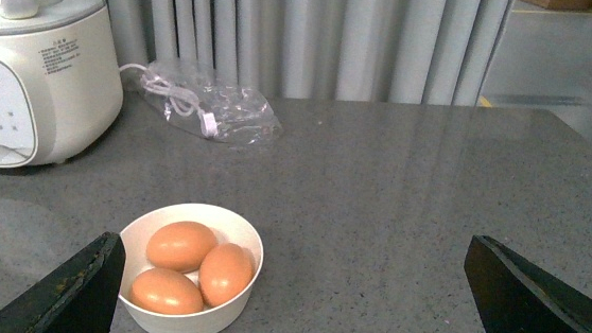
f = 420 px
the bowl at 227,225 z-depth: 366 millimeters.
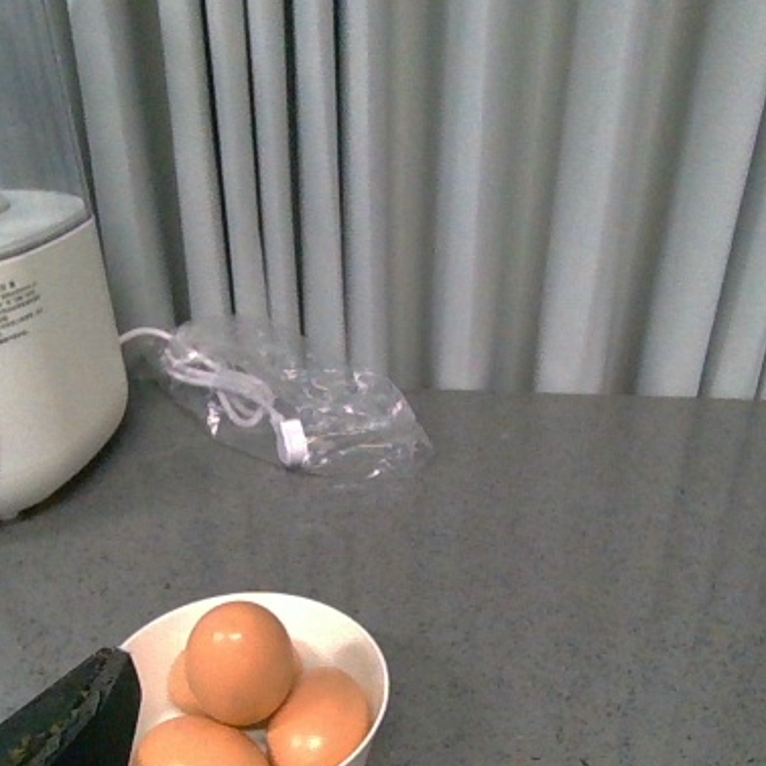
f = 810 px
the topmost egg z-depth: 324 millimeters.
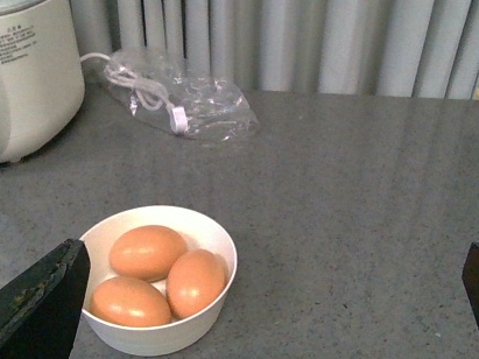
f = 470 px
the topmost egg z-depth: 344 millimeters.
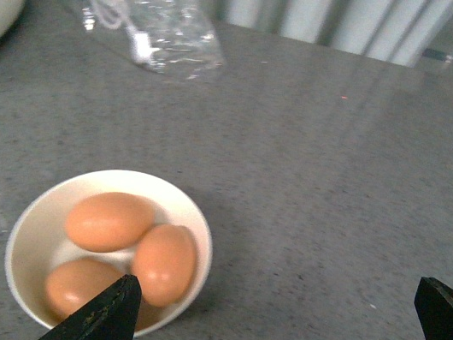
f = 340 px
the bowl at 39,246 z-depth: 215 millimeters.
